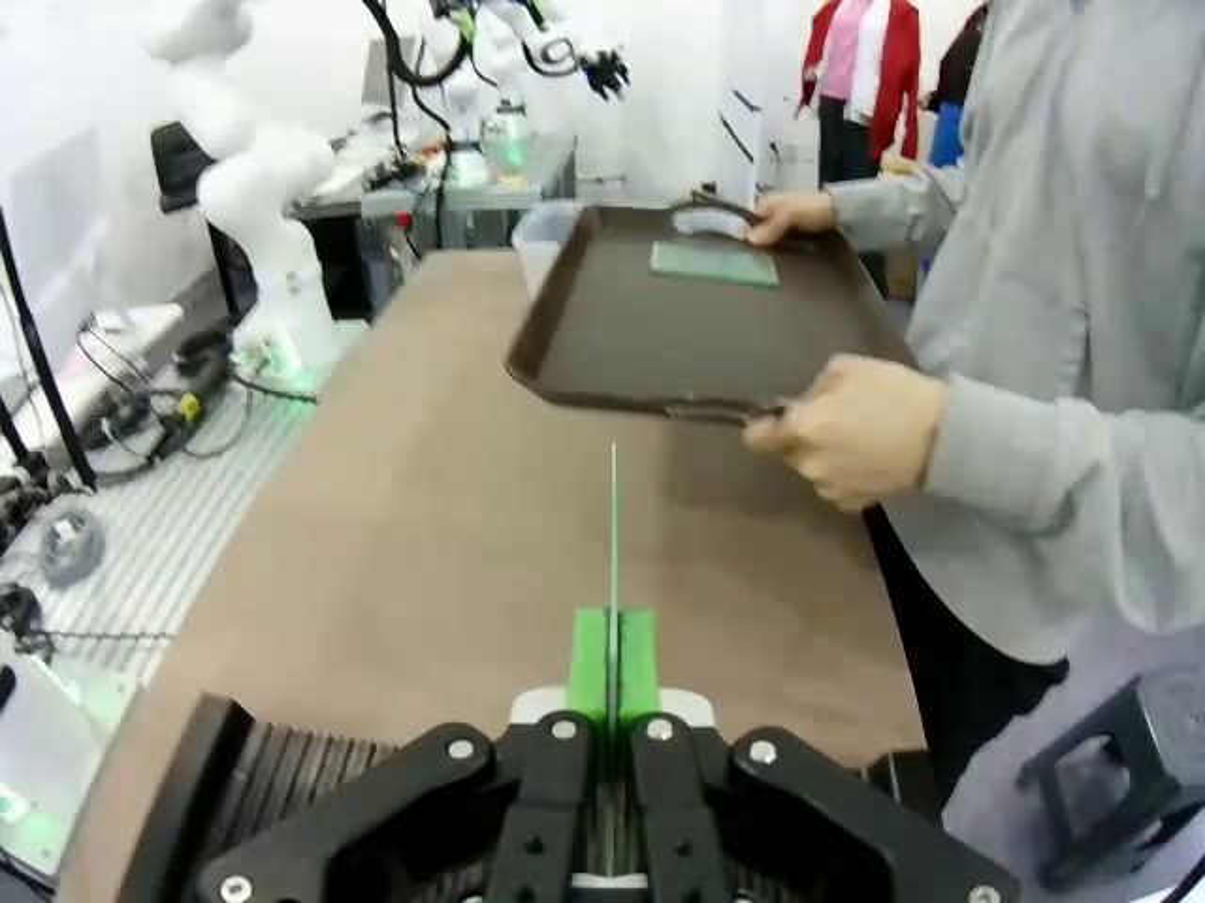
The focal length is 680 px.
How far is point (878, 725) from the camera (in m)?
0.43
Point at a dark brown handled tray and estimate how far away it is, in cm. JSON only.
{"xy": [678, 360], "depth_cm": 48.3}
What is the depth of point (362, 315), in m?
2.61
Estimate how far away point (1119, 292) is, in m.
0.33
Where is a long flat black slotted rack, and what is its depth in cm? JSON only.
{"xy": [285, 772], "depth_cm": 37.9}
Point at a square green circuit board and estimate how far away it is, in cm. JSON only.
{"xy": [714, 264], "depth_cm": 61.7}
